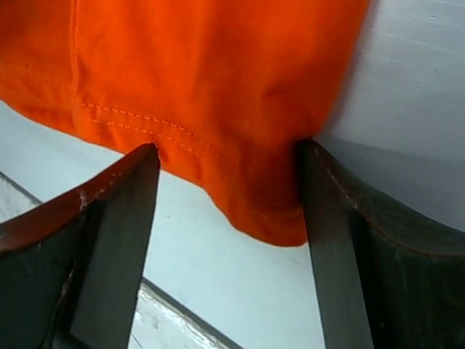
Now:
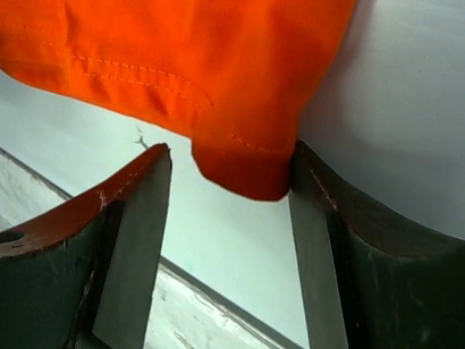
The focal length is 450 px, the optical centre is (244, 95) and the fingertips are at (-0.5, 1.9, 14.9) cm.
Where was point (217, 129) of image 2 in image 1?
[220, 178]
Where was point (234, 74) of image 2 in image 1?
[234, 129]
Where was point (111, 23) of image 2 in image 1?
[120, 76]
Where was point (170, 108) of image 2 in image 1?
[172, 155]
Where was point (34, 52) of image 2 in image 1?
[46, 95]
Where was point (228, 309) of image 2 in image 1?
[218, 340]
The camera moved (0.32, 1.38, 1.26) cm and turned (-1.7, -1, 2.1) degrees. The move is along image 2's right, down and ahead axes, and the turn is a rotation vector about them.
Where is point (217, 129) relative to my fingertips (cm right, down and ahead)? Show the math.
In image 1: (220, 178)
Lens distortion: small
Corrected for the turn = (220, 178) rotated by (1.7, 1, -2.1) degrees = (231, 165)
Disparity in y = 165 - 129 = 36 px
Pixels from centre = 165 - 95 = 70 px
Depth = (focal length × move down - pixels from centre × move ahead) / disparity = (450 × 1.38 - 70 × 1.26) / 36 = (621 - 88.2) / 36 = 532.8 / 36 = 14.8 cm
Right of the camera = (x - centre x) × depth / focal length = (217 - 244) × 14.8 / 450 = -0.9 cm
Down from the camera = (y - centre y) × depth / focal length = (129 - 95) × 14.8 / 450 = 1.1 cm
Offset = (right, down, depth) - fingertips = (-0.9, 1.1, 14.8) - (-0.5, 1.9, 14.9) = (-0.4, -0.8, -0.1) cm
Between the fingers? maybe
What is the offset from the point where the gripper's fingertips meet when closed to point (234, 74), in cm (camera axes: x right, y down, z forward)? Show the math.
In image 1: (234, 129)
Lens distortion: small
Corrected for the turn = (234, 129) rotated by (1.7, 1, -2.1) degrees = (243, 116)
Disparity in y = 116 - 74 = 42 px
Pixels from centre = 116 - 95 = 21 px
Depth = (focal length × move down - pixels from centre × move ahead) / disparity = (450 × 1.38 - 21 × 1.26) / 42 = (621 - 26.46) / 42 = 594.54 / 42 = 14.2 cm
Right of the camera = (x - centre x) × depth / focal length = (234 - 244) × 14.2 / 450 = -0.3 cm
Down from the camera = (y - centre y) × depth / focal length = (74 - 95) × 14.2 / 450 = -0.7 cm
Offset = (right, down, depth) - fingertips = (-0.3, -0.7, 14.2) - (-0.5, 1.9, 14.9) = (0.2, -2.6, -0.7) cm
Between the fingers? no
